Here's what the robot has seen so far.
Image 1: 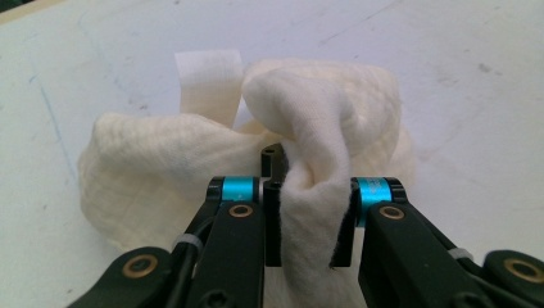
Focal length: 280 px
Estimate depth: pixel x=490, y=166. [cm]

16.4 cm

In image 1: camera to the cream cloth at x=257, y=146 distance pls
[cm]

10.5 cm

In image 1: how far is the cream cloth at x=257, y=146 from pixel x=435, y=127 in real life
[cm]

13.7 cm

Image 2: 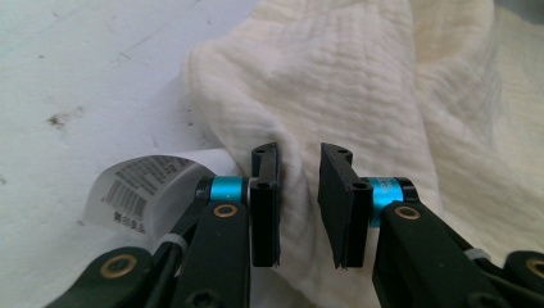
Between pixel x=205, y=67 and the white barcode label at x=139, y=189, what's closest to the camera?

The white barcode label at x=139, y=189

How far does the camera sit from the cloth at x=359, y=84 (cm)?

11.0 cm

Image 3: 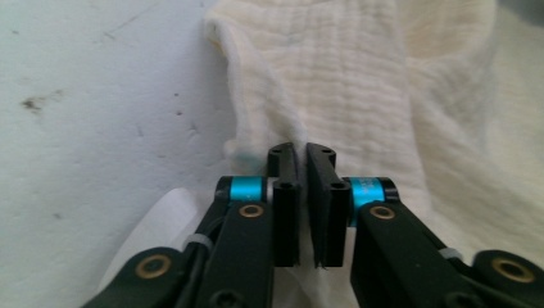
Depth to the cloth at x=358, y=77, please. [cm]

12.7 cm

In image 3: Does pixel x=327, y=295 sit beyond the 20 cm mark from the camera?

No

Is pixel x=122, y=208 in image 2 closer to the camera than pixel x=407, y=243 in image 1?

No

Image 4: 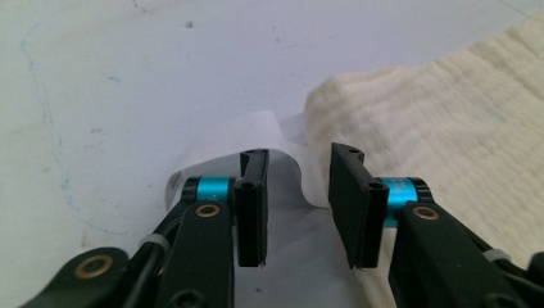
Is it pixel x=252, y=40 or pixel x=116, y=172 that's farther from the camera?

Pixel x=252, y=40

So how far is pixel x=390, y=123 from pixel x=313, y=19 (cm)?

8.8 cm

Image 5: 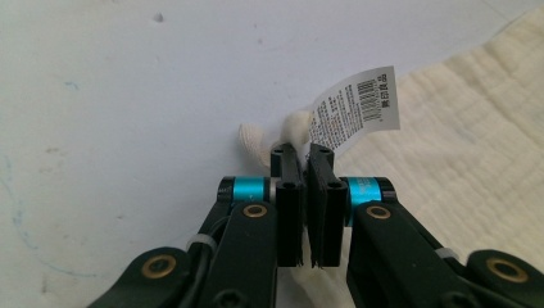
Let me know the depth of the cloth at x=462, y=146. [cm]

13.8 cm

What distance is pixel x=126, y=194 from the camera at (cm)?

11.4 cm

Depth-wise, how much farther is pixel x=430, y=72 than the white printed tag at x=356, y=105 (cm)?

4.1 cm

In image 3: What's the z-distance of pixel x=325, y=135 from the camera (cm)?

11.3 cm

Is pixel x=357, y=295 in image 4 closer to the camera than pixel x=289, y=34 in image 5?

Yes

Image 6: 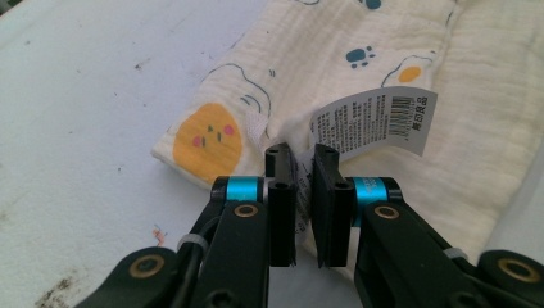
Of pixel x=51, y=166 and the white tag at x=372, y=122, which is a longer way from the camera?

Pixel x=51, y=166

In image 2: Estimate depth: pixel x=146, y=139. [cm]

11.6 cm

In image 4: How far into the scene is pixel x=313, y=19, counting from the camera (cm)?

17.7 cm

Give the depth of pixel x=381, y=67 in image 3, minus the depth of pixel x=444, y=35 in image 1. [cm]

-9.5 cm

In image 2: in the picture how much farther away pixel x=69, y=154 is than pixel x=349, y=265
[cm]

3.2 cm

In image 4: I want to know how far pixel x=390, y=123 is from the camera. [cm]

13.6 cm

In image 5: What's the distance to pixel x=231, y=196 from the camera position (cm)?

8.2 cm

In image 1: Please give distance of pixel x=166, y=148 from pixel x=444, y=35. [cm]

24.0 cm

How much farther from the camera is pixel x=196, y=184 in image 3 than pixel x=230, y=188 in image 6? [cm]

2.6 cm

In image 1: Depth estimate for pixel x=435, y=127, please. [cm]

18.1 cm

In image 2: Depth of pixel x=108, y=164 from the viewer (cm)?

10.9 cm

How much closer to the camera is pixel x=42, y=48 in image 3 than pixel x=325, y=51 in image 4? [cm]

5.0 cm

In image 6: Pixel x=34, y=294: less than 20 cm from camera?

Yes

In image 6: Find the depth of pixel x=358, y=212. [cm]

7.6 cm

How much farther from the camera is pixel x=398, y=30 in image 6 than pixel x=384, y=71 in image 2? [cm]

5.6 cm

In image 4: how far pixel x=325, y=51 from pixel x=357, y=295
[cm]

12.7 cm

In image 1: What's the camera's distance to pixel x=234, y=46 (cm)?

24.0 cm

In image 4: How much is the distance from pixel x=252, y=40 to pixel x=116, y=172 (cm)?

10.5 cm

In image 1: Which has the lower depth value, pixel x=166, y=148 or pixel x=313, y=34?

Pixel x=166, y=148

